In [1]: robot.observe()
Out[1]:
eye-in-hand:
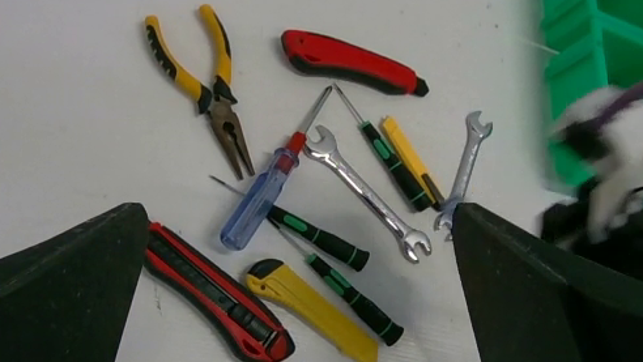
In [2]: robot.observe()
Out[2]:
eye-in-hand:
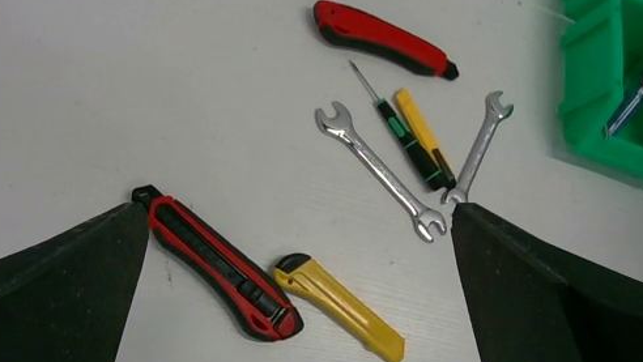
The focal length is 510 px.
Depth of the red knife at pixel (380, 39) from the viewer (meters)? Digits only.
0.471
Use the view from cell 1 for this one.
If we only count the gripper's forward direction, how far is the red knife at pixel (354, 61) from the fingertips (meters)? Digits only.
0.289
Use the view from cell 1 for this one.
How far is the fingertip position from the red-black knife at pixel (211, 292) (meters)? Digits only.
0.247
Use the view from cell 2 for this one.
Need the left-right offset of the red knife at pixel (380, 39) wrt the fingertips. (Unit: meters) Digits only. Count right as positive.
0.064
